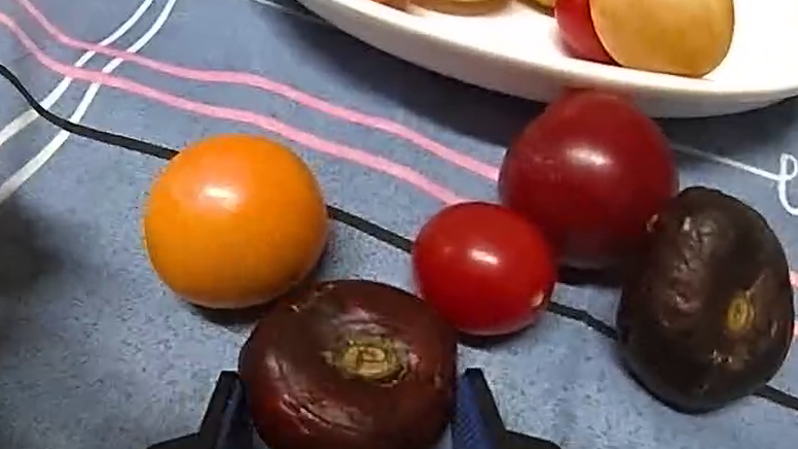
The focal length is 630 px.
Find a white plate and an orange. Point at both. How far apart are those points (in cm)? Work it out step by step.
White plate: pixel (795, 4), depth ≈ 19.9 cm
Orange: pixel (236, 222), depth ≈ 12.3 cm
Difference in the image plane ≈ 22.1 cm
Depth difference = 19.9 − 12.3 = 7.6 cm
Straight-line distance = √(difference in the image plane² + depth difference²) = √(22.1² + 7.6²) = 23.4 cm
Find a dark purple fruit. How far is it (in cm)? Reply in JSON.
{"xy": [703, 320], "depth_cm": 11.1}
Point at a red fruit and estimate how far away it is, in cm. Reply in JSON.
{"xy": [589, 172], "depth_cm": 12.6}
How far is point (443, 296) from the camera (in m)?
0.127
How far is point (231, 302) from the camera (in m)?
0.128
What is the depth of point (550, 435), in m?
0.122
